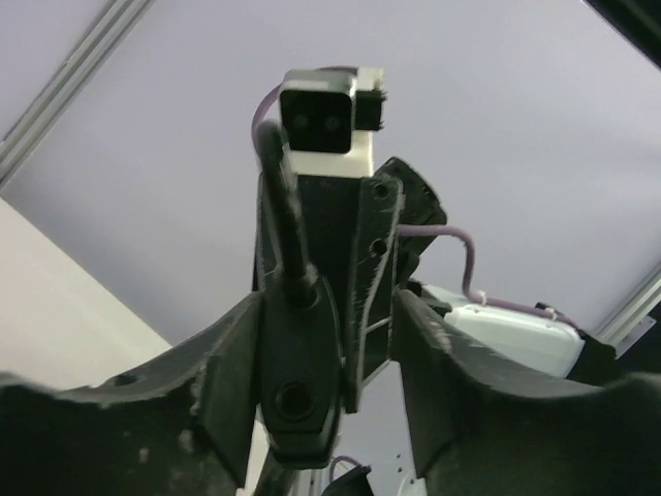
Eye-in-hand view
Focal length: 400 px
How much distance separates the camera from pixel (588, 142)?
In this image, the depth of pixel (588, 142) is roughly 71.3 cm.

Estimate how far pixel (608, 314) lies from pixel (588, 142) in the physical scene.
From pixel (588, 142) to pixel (608, 314) it is 31.8 cm.

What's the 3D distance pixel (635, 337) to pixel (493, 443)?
The direct distance between pixel (635, 337) and pixel (493, 443) works out to 86.4 cm.

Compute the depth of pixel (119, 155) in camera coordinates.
Pixel (119, 155) is at a depth of 72.7 cm.

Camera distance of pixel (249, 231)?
The estimated depth of pixel (249, 231) from the camera is 73.4 cm.

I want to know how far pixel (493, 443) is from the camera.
The camera sees pixel (493, 443) at a depth of 6.1 cm.

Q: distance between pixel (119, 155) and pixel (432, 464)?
From pixel (119, 155) to pixel (432, 464) it is 78.8 cm.

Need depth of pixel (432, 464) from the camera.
The camera sees pixel (432, 464) at a depth of 9.8 cm.

